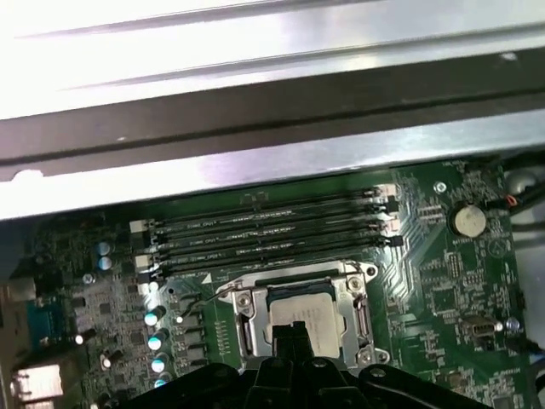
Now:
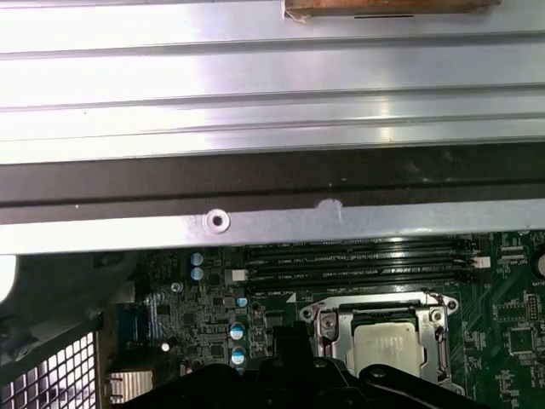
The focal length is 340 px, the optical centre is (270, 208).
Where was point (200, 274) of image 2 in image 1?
[108, 264]
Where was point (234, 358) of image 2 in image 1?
[151, 343]
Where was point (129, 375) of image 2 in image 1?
[37, 371]
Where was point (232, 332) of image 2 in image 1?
[146, 318]
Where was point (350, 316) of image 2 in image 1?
[264, 292]
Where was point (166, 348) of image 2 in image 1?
[80, 341]
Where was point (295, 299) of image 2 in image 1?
[211, 279]
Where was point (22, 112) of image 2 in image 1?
out of view
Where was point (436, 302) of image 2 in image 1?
[354, 269]
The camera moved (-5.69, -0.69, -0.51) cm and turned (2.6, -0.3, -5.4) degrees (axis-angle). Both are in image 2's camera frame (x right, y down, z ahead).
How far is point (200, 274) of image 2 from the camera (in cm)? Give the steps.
Match in image 1: (108, 264)
Lens distortion: small
With the camera's turn undone = (108, 264) rotated by (-2.6, 0.3, 5.4) degrees = (104, 264)
Disparity in x = 104 - 200 = -96 px
Pixels from centre = 104 - 270 = -166 px
Depth = (focal length · move right - pixels from centre · move ahead) / disparity = (340 · (-5.69) - (-166) · (-0.51)) / (-96) = (-1934.6 - 84.66) / (-96) = -2019.26 / (-96) = 21.0 cm
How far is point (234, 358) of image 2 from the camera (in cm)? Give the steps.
Match in image 1: (151, 343)
Lens distortion: small
With the camera's turn undone = (151, 343) rotated by (-2.6, 0.3, 5.4) degrees = (138, 349)
Disparity in x = 138 - 234 = -96 px
Pixels from centre = 138 - 270 = -132 px
Depth = (focal length · move right - pixels from centre · move ahead) / disparity = (340 · (-5.69) - (-132) · (-0.51)) / (-96) = (-1934.6 - 67.32) / (-96) = -2001.92 / (-96) = 20.9 cm
